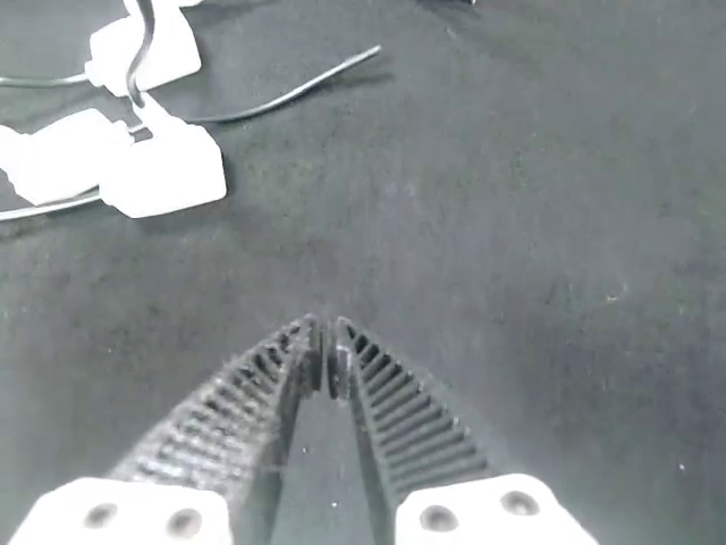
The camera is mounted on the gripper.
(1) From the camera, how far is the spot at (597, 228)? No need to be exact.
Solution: 21 cm
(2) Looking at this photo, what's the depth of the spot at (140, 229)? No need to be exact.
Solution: 24 cm
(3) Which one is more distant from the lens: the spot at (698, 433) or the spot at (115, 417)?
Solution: the spot at (115, 417)
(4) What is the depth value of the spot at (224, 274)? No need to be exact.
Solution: 23 cm
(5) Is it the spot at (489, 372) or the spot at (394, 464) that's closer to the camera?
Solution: the spot at (394, 464)
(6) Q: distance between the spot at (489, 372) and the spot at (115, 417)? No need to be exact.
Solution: 15 cm
